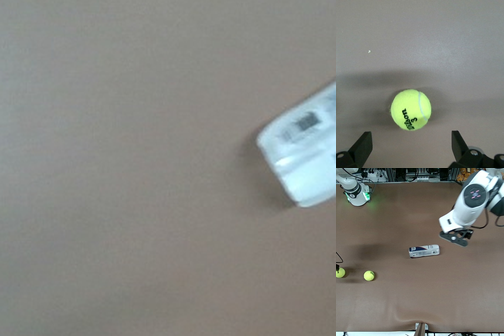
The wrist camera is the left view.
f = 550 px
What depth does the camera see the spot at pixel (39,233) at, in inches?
19.9 inches.
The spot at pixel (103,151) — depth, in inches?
18.9 inches.
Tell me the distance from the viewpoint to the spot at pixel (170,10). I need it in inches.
17.7 inches.
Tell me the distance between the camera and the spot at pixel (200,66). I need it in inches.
18.0 inches.
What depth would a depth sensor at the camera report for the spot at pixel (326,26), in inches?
17.3 inches.
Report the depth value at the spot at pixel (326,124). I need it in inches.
15.4 inches.
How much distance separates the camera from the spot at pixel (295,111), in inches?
16.3 inches.
